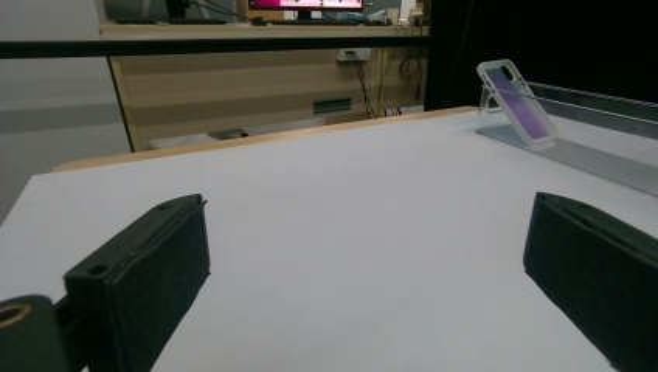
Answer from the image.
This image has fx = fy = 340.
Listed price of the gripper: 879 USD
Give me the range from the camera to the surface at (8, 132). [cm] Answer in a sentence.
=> The z-distance from the camera to the surface at (8, 132) is 112.9 centimeters.
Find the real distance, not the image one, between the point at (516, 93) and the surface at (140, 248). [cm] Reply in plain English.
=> Straight-line distance, the point at (516, 93) to the surface at (140, 248): 51.9 centimeters.
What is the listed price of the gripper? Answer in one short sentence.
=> The gripper's listed price is 879 USD.
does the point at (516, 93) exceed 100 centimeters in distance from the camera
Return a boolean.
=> false
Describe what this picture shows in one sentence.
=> Two dark gripper fingers reach over a mostly empty white tabletop, with a phone-like object in a clear frame at the right and a desk with a monitor in the background.
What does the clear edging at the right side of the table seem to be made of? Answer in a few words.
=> Clear plastic or glass
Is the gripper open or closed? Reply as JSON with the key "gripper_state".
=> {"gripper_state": "open"}
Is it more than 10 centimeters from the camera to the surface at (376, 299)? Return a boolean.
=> true
